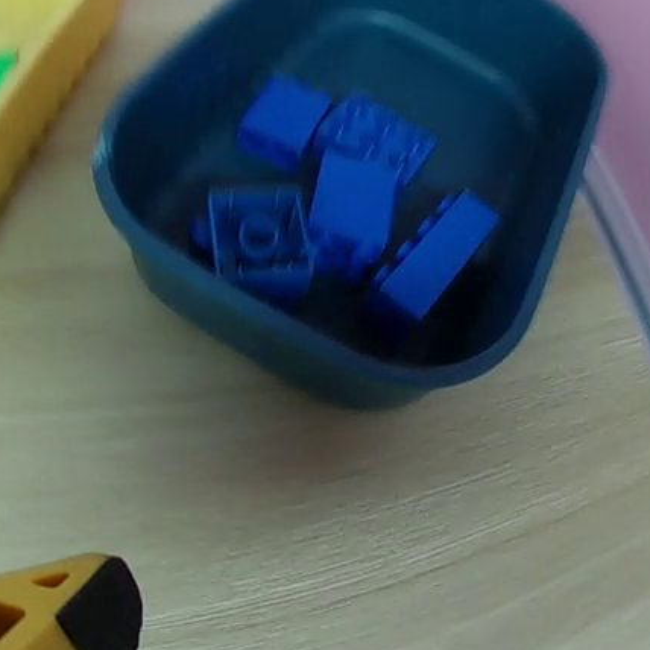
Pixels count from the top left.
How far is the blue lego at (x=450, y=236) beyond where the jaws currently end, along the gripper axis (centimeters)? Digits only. 18.0
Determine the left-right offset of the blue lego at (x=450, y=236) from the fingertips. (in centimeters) 1.8 to the right
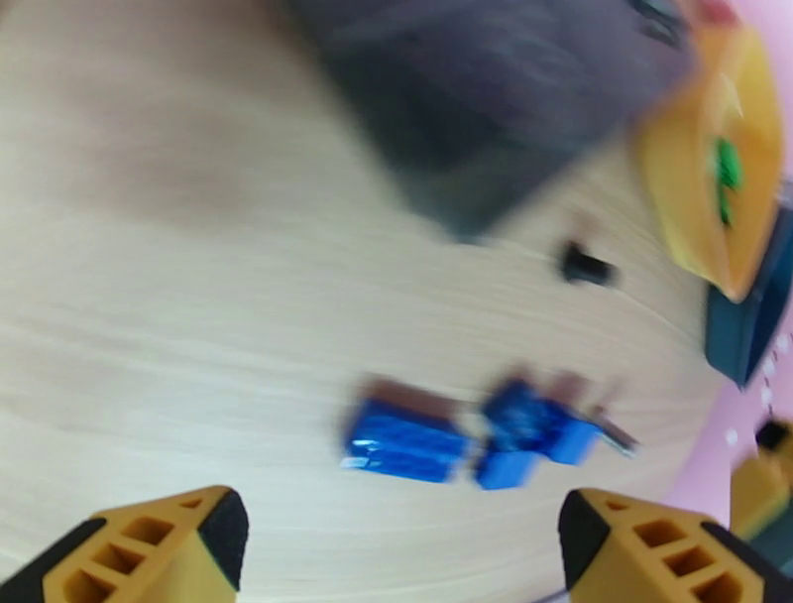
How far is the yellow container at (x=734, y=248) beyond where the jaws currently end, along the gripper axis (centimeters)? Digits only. 19.3
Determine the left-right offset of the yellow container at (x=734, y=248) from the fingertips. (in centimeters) 28.2 to the right
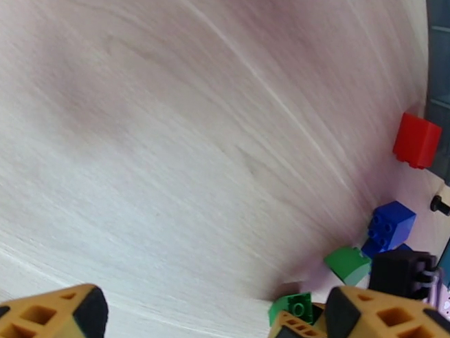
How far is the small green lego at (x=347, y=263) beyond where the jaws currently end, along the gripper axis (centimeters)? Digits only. 10.3
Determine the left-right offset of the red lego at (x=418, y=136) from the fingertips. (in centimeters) 17.3 to the right
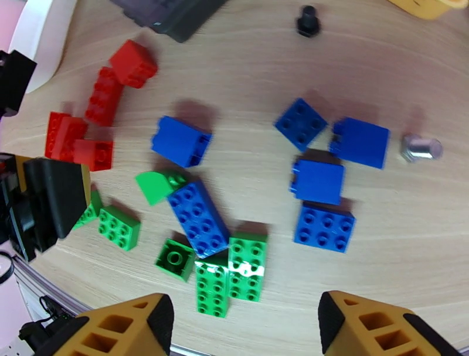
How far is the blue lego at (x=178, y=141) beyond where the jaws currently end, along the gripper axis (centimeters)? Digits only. 13.2
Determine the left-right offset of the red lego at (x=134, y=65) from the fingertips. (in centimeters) 10.4 to the left
